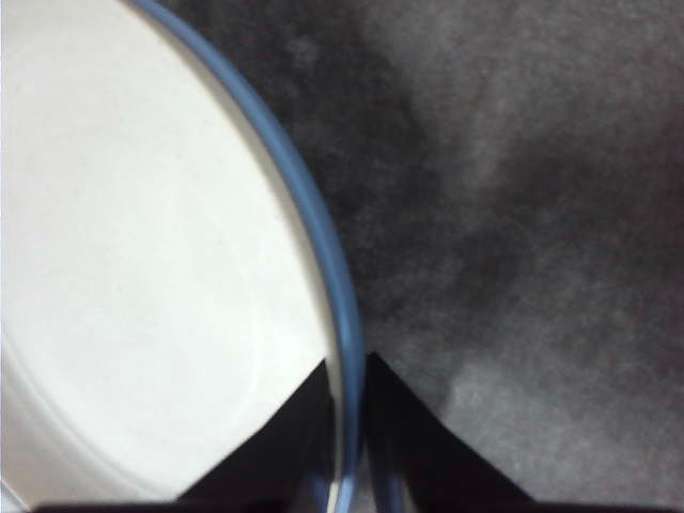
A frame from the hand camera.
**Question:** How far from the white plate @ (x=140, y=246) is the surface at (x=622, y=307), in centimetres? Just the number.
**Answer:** 13.6

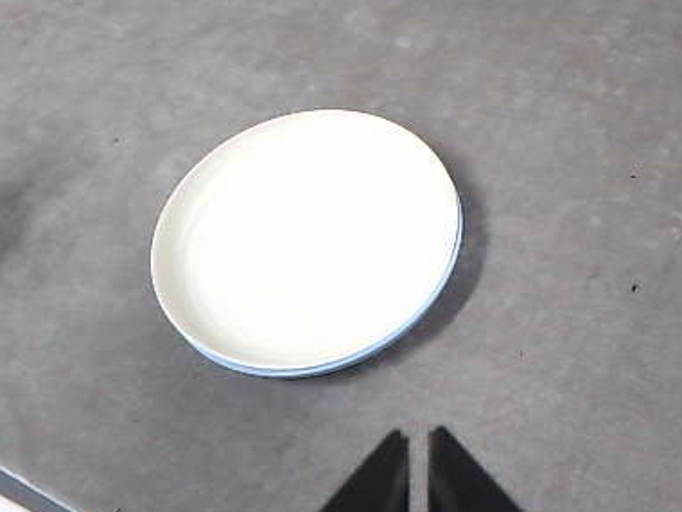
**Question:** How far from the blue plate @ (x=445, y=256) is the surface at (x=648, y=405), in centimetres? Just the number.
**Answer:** 14.9

